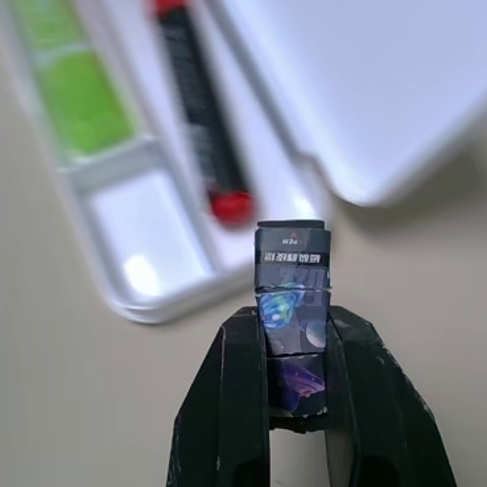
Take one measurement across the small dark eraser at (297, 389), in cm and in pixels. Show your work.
Physical size ~ 1.3 cm
Opposite edges: (295, 357), (299, 416)
Apparent size = sqrt((299 - 295)**2 + (416 - 357)**2) = 59 px
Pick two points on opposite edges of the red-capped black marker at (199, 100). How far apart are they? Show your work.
Physical size ~ 1.3 cm
Opposite edges: (182, 105), (215, 96)
Apparent size = sqrt((215 - 182)**2 + (105 - 96)**2) = 34 px
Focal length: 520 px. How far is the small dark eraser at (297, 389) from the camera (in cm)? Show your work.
Distance from the camera = focal length * physical size / apparent size = 520 * 1.3 / 59 = 11.5 cm
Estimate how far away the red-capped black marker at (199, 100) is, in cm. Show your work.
Distance from the camera = focal length * physical size / apparent size = 520 * 1.3 / 34 = 19.9 cm
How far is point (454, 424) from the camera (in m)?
0.18
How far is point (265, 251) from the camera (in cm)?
12.1
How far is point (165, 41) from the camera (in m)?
0.21
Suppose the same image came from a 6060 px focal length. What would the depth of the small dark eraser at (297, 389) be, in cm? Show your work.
Distance from the camera = focal length * physical size / apparent size = 6060 * 1.3 / 59 = 133.5 cm
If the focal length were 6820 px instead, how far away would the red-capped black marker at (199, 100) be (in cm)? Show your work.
Distance from the camera = focal length * physical size / apparent size = 6820 * 1.3 / 34 = 260.8 cm
